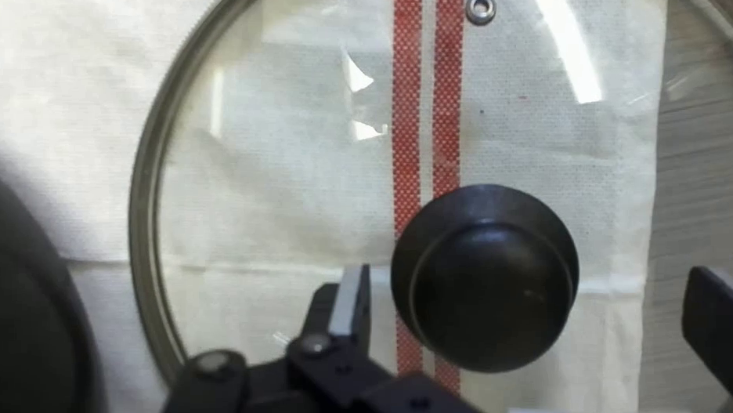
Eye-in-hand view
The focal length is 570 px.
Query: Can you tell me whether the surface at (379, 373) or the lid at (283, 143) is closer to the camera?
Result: surface at (379, 373)
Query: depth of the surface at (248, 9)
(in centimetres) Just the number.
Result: 20.5
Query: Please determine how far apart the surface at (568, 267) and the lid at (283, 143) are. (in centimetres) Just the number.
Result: 10.9
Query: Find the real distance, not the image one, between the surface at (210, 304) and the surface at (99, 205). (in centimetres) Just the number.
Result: 5.5
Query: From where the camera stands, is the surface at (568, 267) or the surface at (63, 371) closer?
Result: surface at (568, 267)
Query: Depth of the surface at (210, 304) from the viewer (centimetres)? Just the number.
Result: 22.7
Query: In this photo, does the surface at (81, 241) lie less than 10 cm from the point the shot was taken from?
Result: No.
